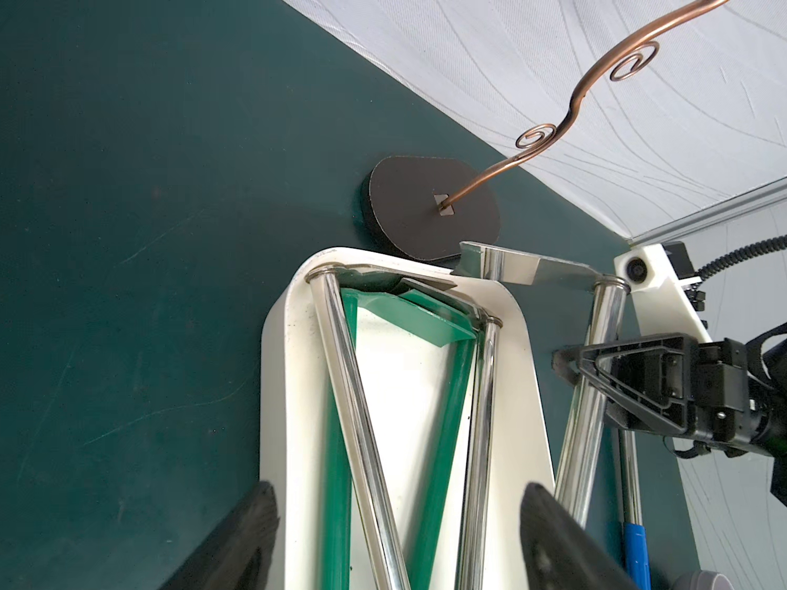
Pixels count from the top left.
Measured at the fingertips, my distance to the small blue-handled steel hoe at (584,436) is 7.5 in.
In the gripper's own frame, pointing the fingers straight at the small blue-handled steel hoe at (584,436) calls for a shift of 4.9 in right and 3.7 in down.
